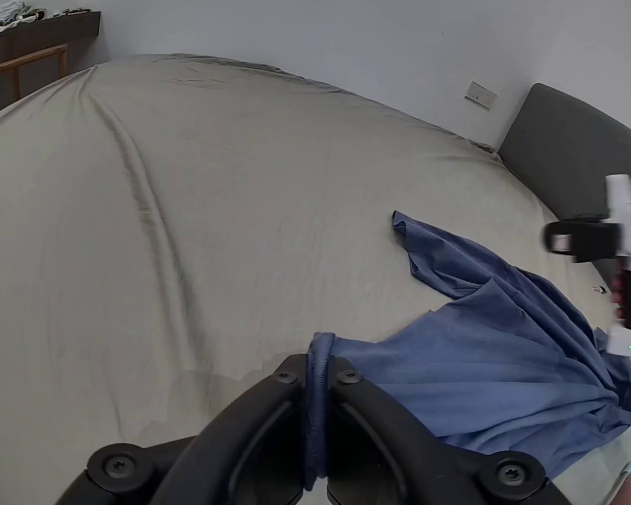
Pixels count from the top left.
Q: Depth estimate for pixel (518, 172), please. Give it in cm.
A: 106.0cm
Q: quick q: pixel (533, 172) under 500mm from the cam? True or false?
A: false
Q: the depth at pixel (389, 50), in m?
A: 0.959m
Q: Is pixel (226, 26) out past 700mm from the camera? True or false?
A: true
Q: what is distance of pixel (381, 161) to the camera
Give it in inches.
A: 22.3in
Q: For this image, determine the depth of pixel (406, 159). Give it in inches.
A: 24.9in
